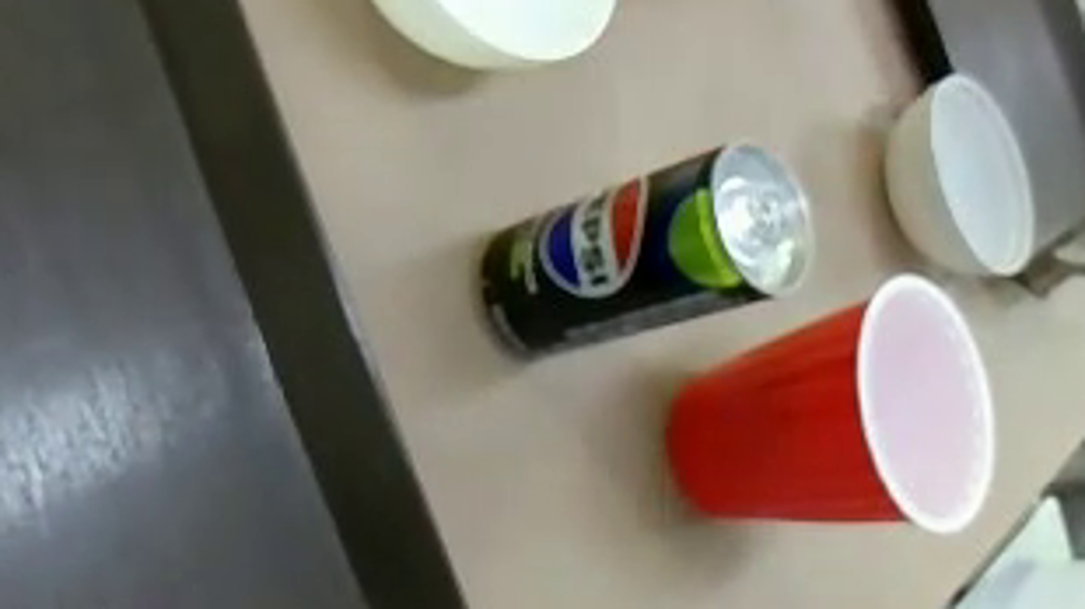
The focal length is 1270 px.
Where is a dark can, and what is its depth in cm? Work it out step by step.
Location: (701, 236)
Opposite edges: (627, 183), (664, 325)
Span in the image = √((664 − 627)² + (325 − 183)²) = 147 px
Actual span ≈ 4.9 cm
Depth = focal length × actual span ÷ span in the image = 1270 × 4.9 ÷ 147 = 42.3 cm
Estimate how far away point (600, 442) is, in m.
0.501
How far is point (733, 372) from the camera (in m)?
0.494
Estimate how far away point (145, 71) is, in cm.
39.7
